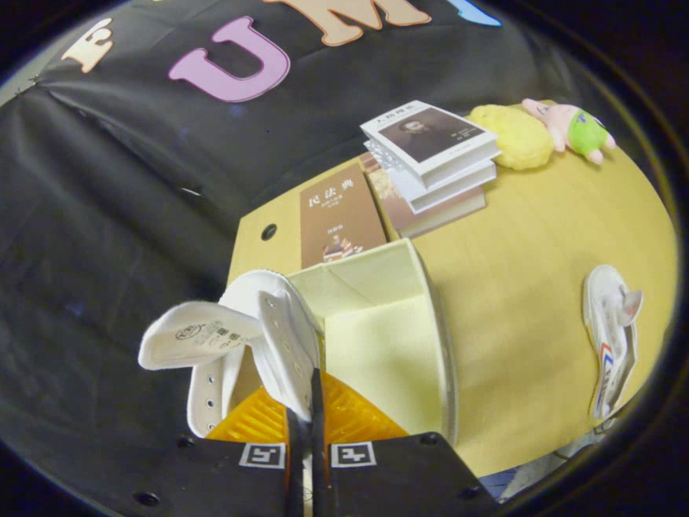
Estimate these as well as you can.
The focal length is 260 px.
| camera-to-open cream fabric storage box @ (397, 329) distance | 33.8 cm. |
| the white canvas high-top shoe @ (263, 336) or point (434, 262) in front | The white canvas high-top shoe @ (263, 336). |
| farther target (point (259, 161), point (357, 452)) | Point (259, 161). |
| camera range to point (368, 254) | 25.3 cm. |
| the white canvas high-top shoe @ (263, 336) to the open cream fabric storage box @ (397, 329) straight line | 26.0 cm. |
| depth reading for point (364, 163) | 57.1 cm. |
| point (347, 136) vs point (133, 404) farther | Point (347, 136). |
